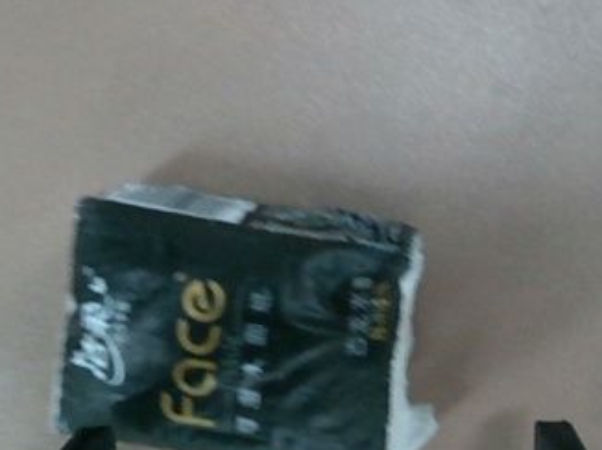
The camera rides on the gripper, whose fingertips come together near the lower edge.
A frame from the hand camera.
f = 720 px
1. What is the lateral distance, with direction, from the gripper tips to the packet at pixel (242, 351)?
In the left-right direction, the packet at pixel (242, 351) is displaced from the claw by 1.4 centimetres to the left.
